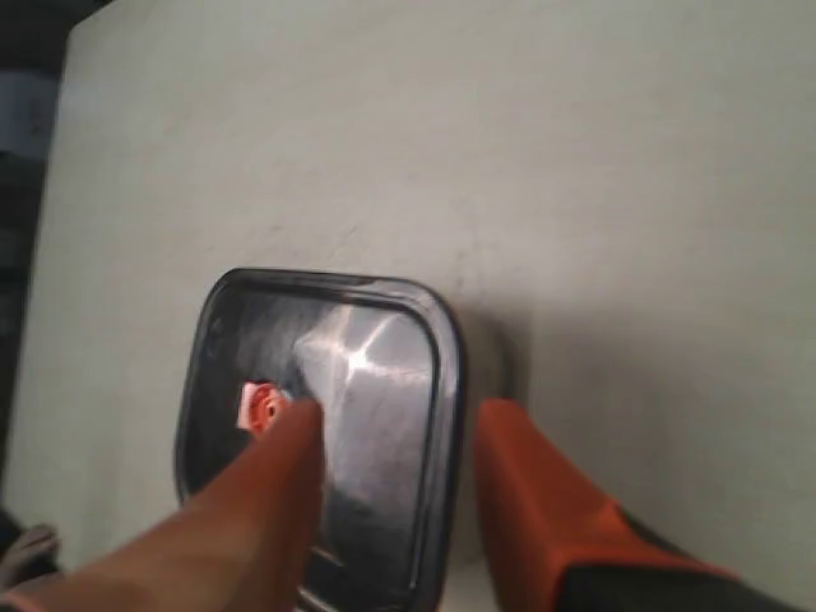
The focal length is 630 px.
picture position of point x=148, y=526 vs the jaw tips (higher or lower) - Lower.
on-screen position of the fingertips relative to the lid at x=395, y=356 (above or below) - Below.
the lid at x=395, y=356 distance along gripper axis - 15.5 centimetres.
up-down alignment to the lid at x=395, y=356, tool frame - Down: 6.1 centimetres.
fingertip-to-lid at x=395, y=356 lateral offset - Left: 0.2 centimetres.
